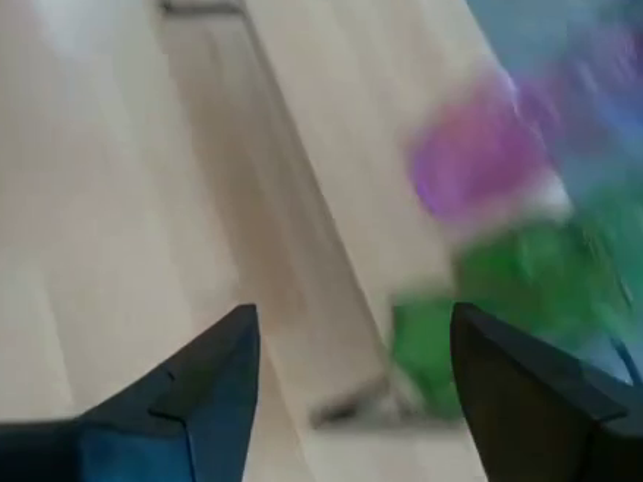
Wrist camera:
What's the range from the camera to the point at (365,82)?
~31.7 cm.

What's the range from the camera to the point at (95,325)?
~33.6 cm.

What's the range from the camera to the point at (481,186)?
~30.3 cm.

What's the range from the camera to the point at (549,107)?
~27.0 cm.

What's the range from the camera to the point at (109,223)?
~36.4 cm.

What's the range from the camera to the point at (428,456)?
~39.9 cm.

